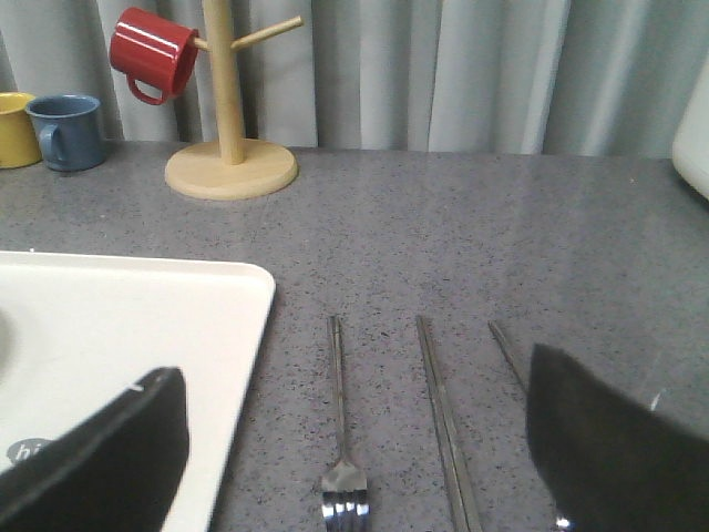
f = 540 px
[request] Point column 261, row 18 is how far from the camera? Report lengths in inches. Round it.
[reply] 24 in
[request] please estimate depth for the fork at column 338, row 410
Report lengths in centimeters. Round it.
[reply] 34 cm
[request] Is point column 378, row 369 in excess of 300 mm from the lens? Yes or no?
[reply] yes
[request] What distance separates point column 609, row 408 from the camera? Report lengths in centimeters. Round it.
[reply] 9 cm
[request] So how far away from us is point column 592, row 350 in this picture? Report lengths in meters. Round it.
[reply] 0.40 m
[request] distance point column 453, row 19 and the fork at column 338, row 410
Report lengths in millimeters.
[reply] 468 mm
